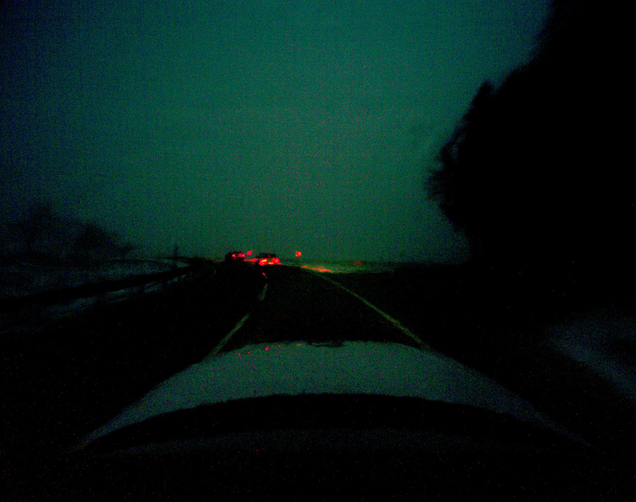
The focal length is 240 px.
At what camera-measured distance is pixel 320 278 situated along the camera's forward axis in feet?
45.8

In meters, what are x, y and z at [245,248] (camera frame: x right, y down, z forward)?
(-12.52, -0.13, 38.84)

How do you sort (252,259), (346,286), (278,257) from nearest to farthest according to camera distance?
(346,286)
(278,257)
(252,259)

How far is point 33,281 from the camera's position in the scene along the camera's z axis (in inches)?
551

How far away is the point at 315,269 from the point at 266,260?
189 inches

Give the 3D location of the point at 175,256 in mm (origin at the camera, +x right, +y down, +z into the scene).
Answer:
(-7091, 303, 11513)

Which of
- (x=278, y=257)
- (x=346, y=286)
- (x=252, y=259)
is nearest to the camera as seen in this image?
(x=346, y=286)

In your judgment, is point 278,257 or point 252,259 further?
point 252,259

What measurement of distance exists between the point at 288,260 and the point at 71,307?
1716 centimetres

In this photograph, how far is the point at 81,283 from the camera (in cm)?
1415

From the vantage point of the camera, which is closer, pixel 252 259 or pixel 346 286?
pixel 346 286

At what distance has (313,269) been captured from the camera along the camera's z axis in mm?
20207

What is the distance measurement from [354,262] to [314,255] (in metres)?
4.98

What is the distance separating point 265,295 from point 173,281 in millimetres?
5661

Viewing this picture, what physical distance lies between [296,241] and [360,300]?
717 inches

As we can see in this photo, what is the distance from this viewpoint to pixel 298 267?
2244 centimetres

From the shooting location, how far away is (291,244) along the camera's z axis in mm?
25144

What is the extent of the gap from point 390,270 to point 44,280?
24.6 meters

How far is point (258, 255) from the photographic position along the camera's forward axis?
115 ft

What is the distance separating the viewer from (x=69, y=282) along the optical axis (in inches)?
560

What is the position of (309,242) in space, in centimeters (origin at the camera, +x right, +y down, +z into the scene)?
(-135, -70, 2522)

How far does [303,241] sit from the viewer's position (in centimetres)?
2525

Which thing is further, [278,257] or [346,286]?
[278,257]
